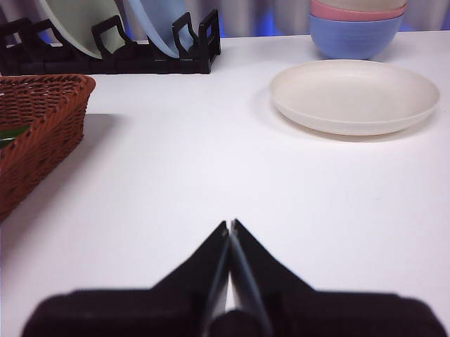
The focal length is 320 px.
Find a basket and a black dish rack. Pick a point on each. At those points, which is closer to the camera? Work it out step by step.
Basket: at (57, 115), depth ≈ 30.3 cm
Black dish rack: at (31, 56), depth ≈ 59.0 cm
Compare the depths: 30.3 < 59.0
Answer: basket
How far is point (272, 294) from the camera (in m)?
0.07
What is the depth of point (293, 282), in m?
0.08
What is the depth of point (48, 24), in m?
0.62
